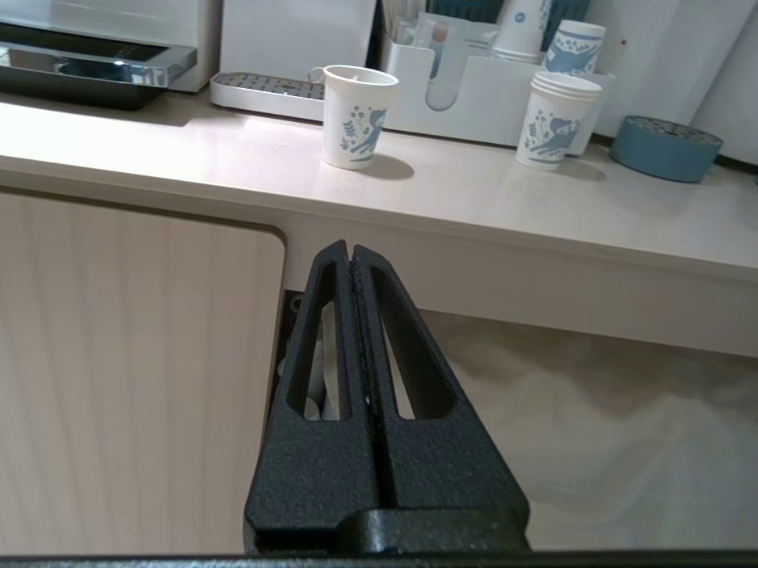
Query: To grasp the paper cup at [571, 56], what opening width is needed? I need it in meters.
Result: It measures about 0.06 m.
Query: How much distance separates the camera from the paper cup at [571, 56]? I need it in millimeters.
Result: Its depth is about 637 mm.
